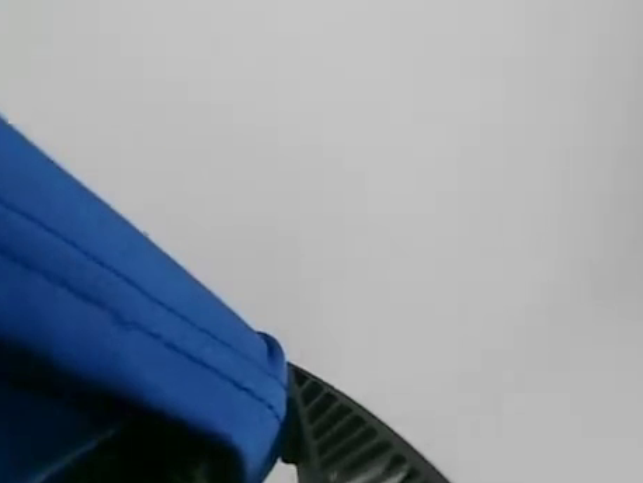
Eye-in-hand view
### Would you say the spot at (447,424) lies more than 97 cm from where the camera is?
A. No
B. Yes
A

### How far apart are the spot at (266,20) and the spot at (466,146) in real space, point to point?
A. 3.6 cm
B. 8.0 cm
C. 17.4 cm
C

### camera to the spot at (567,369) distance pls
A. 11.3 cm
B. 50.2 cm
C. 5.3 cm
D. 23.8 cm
B

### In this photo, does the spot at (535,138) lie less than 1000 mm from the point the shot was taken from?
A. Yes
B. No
A

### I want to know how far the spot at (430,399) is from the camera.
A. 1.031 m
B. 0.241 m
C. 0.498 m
C

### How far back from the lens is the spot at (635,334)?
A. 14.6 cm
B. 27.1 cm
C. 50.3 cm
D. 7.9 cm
C

